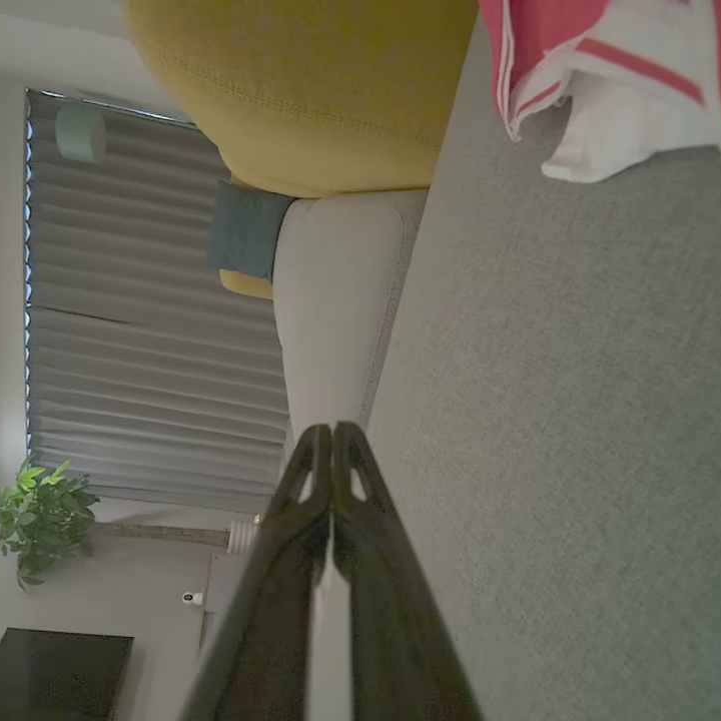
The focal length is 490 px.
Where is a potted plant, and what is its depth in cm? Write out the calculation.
Position in the image: (43, 516)
Edges: (14, 483), (73, 557)
Size in pixels = √((73 − 14)² + (557 − 483)²) = 95 px
Real size ≈ 64.5 cm
Depth = focal length × real size / size in pixels = 490 × 64.5 / 95 = 332.7 cm
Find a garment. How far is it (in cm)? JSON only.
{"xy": [699, 70], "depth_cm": 10.8}
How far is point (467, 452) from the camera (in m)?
0.242
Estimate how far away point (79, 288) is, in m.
3.627
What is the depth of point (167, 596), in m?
3.349
